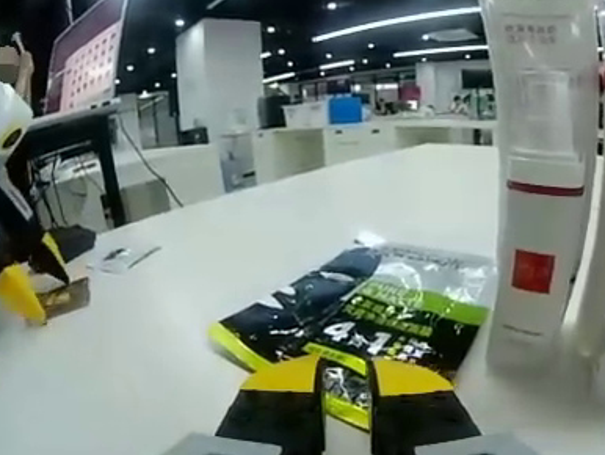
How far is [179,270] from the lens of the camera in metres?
0.26

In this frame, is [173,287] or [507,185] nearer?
[507,185]

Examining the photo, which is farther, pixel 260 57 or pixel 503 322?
pixel 260 57

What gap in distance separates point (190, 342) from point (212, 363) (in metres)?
0.02

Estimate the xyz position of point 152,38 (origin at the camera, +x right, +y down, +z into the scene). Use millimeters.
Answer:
(-2512, -2957, 4316)

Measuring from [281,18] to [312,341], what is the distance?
548.4 cm

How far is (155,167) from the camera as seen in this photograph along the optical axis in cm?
178.4

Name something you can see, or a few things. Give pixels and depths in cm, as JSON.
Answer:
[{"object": "white tube", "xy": [539, 160], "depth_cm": 8.3}, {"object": "green sachet", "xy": [372, 309], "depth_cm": 17.6}]

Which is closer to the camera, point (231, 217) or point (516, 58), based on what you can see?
point (516, 58)

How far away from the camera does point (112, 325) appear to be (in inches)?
7.50

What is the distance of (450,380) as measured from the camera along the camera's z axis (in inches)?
4.79

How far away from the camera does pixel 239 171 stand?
422.2 centimetres

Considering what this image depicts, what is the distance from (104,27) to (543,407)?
75.8cm

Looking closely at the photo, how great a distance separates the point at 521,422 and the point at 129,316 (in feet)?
0.75

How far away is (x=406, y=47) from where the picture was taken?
4.64m

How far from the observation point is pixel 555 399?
92 mm

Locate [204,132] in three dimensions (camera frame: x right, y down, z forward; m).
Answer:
(-1.379, -1.288, 4.328)

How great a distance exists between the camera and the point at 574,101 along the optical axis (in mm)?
76
